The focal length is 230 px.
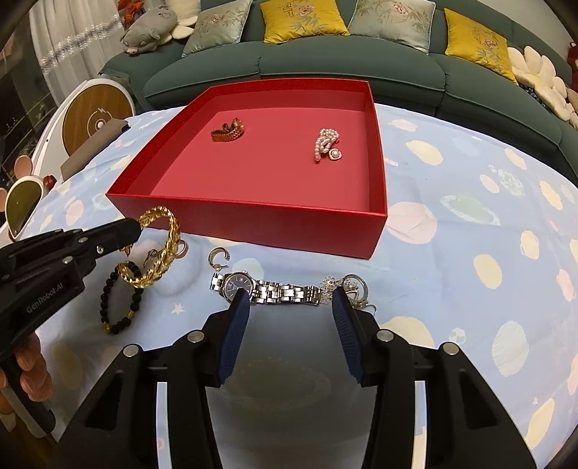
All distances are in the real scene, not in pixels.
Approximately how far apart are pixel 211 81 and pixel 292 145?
834mm

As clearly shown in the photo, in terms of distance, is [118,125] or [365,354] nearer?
[365,354]

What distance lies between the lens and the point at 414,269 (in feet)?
0.49

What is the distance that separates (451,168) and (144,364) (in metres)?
0.30

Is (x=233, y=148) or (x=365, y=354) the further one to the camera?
(x=233, y=148)

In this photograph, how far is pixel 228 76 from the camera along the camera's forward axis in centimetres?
75.1

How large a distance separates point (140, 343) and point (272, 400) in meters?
0.11

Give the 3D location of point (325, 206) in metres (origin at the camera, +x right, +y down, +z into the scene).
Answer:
(0.030, -0.023, 0.189)

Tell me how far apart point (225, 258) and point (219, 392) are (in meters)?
0.10

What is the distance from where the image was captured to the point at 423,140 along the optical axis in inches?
9.23

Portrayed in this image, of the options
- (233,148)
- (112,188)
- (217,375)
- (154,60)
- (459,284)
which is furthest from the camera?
(154,60)

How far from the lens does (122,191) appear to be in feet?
0.62

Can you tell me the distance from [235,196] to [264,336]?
0.13m

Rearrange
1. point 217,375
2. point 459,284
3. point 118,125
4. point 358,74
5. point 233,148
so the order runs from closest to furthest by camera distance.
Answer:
point 217,375 → point 459,284 → point 233,148 → point 118,125 → point 358,74

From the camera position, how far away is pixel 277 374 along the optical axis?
0.397ft

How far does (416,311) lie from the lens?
13.1 cm

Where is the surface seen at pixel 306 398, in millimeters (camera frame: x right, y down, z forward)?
(10, 98, 110)

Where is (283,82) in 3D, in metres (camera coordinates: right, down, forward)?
(-0.008, -0.213, 0.271)

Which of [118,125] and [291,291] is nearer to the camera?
[291,291]

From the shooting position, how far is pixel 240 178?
224 millimetres

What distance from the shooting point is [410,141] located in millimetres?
236

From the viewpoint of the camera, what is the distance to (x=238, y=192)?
0.694 ft

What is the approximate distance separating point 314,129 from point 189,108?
0.18 metres
